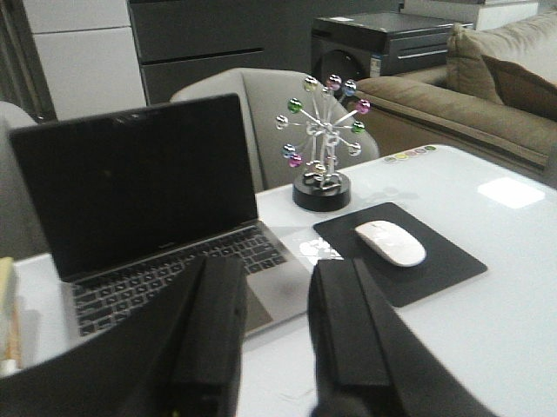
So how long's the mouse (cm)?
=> 10.5
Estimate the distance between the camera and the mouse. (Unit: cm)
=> 61.0
